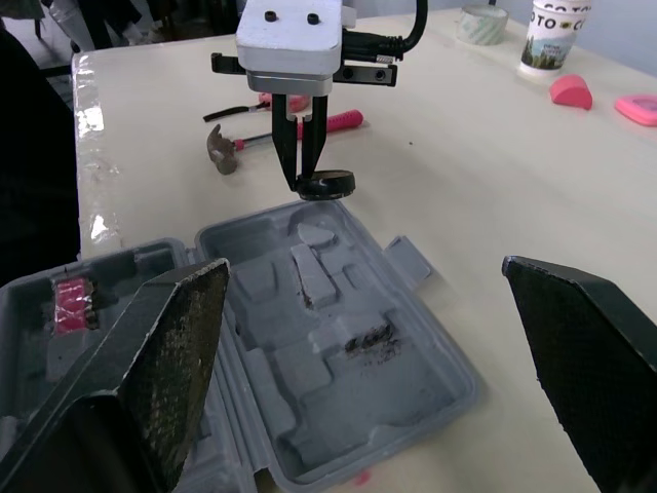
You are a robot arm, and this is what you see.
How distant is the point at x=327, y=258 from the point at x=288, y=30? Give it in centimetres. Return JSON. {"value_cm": 16.0}
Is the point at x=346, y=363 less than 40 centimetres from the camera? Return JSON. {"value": true}
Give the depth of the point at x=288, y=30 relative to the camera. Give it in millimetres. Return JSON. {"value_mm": 173}
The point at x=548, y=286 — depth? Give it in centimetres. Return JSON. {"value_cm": 8.1}
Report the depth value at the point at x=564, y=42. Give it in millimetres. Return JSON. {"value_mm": 507}
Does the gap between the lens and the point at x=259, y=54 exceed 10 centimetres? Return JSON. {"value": true}
